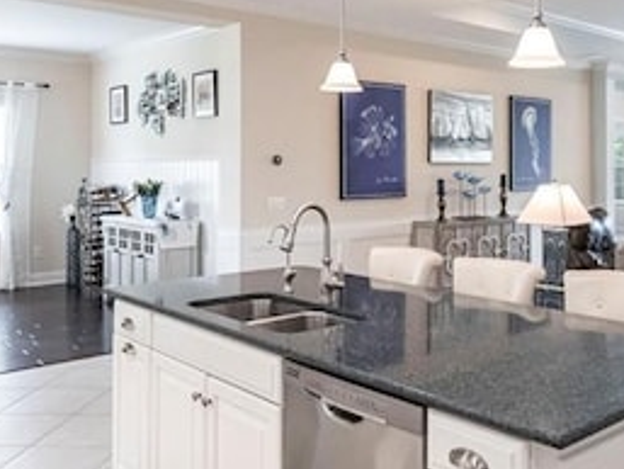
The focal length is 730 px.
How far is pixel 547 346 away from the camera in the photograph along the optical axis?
216cm

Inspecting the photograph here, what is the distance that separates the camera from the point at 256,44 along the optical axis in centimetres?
575

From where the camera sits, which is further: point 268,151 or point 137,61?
point 137,61

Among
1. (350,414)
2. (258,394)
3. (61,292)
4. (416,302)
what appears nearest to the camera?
(350,414)

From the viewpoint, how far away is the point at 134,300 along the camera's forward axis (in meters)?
3.12

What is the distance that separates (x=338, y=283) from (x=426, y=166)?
3.84 m

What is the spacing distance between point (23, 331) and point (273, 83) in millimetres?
2881

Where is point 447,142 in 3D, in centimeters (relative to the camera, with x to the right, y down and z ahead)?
(135, -91, 698)

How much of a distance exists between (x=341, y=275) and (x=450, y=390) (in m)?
1.56

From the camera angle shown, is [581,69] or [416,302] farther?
[581,69]

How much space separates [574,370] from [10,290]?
302 inches

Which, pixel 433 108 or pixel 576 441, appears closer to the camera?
pixel 576 441

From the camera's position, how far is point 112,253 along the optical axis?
752cm

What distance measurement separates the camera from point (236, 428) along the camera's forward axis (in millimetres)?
2513

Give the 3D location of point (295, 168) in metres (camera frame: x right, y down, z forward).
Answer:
(-0.11, -0.55, 5.98)

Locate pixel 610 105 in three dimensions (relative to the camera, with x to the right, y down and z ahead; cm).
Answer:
(363, -155, 834)

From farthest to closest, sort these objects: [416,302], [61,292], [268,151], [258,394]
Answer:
1. [61,292]
2. [268,151]
3. [416,302]
4. [258,394]

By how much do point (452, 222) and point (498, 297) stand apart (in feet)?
12.3

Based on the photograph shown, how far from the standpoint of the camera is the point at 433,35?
21.7ft

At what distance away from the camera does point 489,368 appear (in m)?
1.96

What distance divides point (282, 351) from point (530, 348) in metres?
0.74

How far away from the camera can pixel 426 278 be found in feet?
11.2

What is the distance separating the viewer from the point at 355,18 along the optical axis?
19.9 ft
